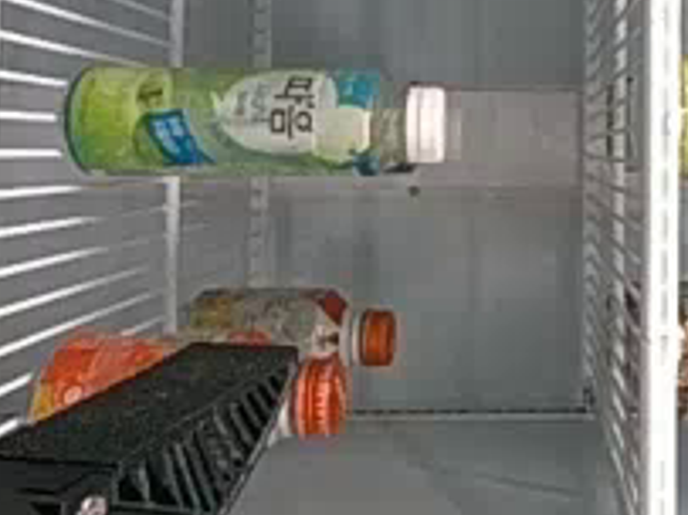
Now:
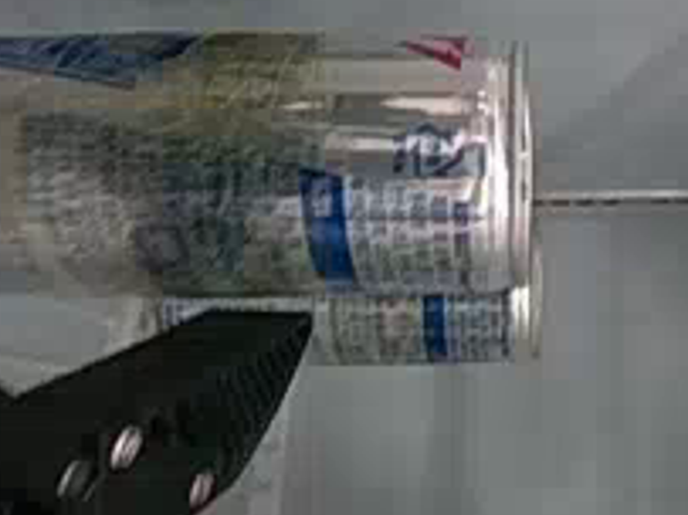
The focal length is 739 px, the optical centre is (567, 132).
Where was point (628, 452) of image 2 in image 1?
[477, 24]
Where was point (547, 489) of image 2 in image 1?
[428, 43]
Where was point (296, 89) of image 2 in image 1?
out of view
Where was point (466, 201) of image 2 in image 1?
out of view
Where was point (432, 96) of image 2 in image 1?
out of view
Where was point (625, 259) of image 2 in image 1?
out of view
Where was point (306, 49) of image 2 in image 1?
out of view
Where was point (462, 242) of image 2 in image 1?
out of view
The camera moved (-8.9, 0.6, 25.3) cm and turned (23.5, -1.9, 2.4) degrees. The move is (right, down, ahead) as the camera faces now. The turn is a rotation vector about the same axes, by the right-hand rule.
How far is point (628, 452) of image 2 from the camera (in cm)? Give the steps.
In image 1: (477, 24)
Lens distortion: small
Corrected for the turn = (477, 24) rotated by (-23.5, 1.9, -2.4) degrees = (502, 336)
Disparity in x = 502 - 628 = -126 px
Pixels from centre = 502 - 567 = -65 px
Depth = (focal length * move right - pixels from centre * move ahead) / disparity = (739 * (-8.9) - (-65) * 25.3) / (-126) = (-6577.1 - (-1644.5)) / (-126) = -4932.6 / (-126) = 39.1 cm
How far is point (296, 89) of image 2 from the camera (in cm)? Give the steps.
In image 1: out of view, so can't triangulate
Depth: about 13.2 cm
